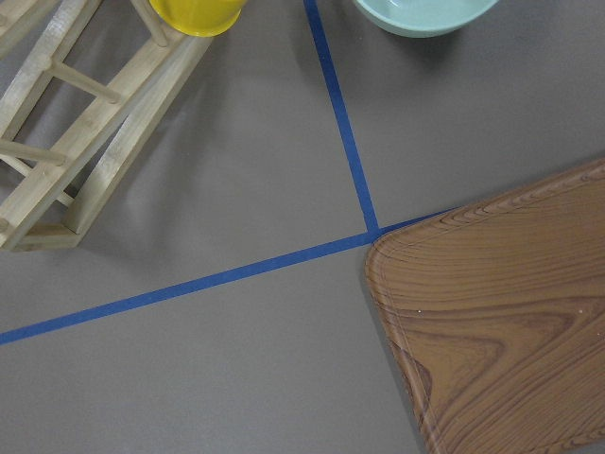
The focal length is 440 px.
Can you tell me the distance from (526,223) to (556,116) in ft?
0.30

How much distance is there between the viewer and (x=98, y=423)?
0.39m

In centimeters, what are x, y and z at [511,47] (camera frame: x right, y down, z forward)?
(17.3, -15.1, 36.4)

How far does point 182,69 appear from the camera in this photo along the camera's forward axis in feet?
1.18

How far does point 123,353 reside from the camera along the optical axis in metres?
0.39

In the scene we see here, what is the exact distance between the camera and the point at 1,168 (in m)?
0.39

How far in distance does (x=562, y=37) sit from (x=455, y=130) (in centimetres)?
11.6

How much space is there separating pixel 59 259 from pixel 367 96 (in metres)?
0.31

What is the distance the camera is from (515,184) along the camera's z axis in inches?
14.35

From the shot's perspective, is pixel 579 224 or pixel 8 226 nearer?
pixel 8 226

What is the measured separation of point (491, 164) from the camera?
0.37 metres

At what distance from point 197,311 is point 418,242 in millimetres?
198

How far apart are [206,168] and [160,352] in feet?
0.55

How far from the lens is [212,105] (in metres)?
0.38

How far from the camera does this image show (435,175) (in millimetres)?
369

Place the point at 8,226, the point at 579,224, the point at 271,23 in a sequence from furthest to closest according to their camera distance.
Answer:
the point at 271,23 → the point at 579,224 → the point at 8,226

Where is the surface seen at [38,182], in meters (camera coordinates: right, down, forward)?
(-0.181, -0.032, 0.299)

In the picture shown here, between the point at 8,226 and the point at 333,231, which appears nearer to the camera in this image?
the point at 8,226

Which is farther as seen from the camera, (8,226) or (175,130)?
(175,130)

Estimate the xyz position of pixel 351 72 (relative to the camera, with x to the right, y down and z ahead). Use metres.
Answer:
(0.041, -0.134, 0.374)

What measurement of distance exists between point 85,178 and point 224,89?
145 mm

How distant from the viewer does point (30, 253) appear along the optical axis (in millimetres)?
392

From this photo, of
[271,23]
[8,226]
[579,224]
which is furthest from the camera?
[271,23]
